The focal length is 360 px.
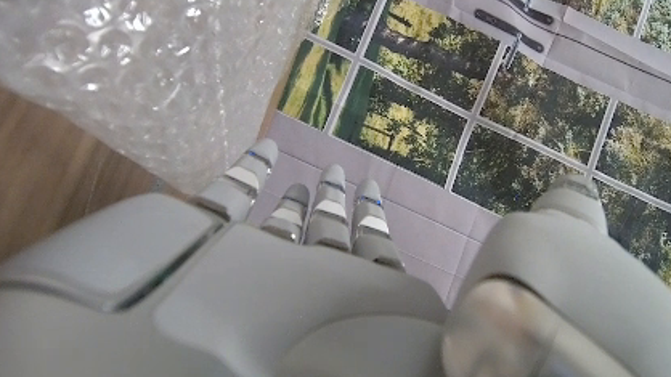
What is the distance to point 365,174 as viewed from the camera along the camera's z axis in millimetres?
527

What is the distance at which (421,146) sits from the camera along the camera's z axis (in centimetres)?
53.1

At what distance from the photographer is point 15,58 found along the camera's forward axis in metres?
0.096

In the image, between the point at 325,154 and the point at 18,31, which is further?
the point at 325,154

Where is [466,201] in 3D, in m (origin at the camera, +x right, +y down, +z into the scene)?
(0.204, 0.018, 0.532)

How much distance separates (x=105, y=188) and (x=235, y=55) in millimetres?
100

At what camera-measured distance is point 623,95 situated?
49.8 centimetres

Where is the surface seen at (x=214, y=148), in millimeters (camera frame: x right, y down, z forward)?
(-61, -20, 195)

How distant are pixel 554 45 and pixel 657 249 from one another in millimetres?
336

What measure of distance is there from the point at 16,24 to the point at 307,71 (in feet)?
1.503

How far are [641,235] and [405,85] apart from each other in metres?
0.427

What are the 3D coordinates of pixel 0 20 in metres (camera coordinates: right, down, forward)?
(-0.074, -0.035, 0.090)

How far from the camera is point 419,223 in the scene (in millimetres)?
528

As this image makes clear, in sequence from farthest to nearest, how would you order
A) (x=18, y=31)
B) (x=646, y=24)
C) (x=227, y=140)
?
(x=646, y=24) > (x=227, y=140) > (x=18, y=31)

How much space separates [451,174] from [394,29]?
22.6 cm

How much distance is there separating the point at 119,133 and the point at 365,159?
1.346 ft

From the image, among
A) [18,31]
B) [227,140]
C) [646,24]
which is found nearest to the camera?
[18,31]

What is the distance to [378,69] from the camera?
0.531m

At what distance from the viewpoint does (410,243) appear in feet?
1.733

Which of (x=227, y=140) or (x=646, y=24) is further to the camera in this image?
(x=646, y=24)

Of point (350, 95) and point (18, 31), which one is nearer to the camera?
point (18, 31)

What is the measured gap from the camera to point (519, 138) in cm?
51.8

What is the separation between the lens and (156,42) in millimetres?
125
